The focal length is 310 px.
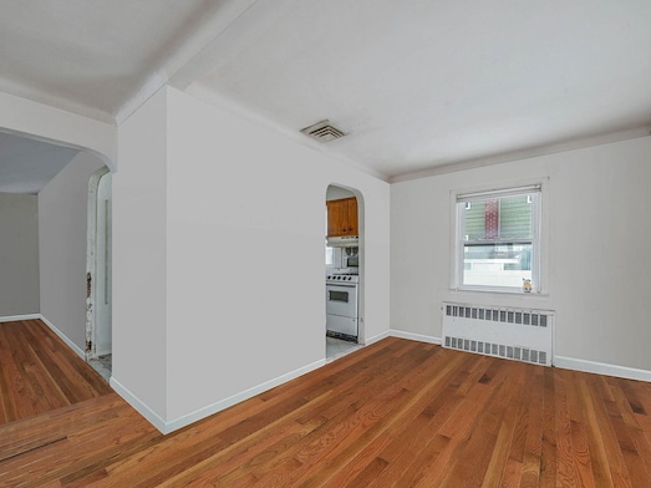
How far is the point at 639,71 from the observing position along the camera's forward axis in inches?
83.2

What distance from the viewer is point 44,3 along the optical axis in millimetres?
1596

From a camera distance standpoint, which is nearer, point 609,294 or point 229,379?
point 229,379

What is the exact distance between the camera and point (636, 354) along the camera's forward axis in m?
2.94

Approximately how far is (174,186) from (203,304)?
89 cm

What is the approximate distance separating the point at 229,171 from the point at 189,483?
2.09 meters

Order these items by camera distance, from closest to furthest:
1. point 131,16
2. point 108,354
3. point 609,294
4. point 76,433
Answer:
point 131,16 < point 76,433 < point 609,294 < point 108,354

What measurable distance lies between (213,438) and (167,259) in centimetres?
125

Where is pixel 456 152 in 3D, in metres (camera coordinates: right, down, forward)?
(1.59, -1.10, 3.72)

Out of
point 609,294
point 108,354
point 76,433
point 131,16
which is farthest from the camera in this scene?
point 108,354

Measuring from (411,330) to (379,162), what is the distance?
2446 mm

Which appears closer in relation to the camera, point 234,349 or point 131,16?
point 131,16

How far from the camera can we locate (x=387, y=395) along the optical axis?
2666mm

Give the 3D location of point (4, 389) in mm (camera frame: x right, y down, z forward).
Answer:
(-2922, 1326, 2816)

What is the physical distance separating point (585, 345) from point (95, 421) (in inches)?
181

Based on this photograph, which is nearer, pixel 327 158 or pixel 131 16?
pixel 131 16

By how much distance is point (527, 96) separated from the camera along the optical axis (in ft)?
7.98

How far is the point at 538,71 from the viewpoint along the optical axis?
2.10 m

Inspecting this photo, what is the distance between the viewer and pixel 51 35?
1.83 meters

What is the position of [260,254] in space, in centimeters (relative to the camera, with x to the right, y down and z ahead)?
(-58, 10, 277)

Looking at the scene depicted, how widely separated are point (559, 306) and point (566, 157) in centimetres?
166

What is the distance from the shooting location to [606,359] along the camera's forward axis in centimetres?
308

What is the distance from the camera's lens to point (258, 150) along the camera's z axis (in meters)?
2.78
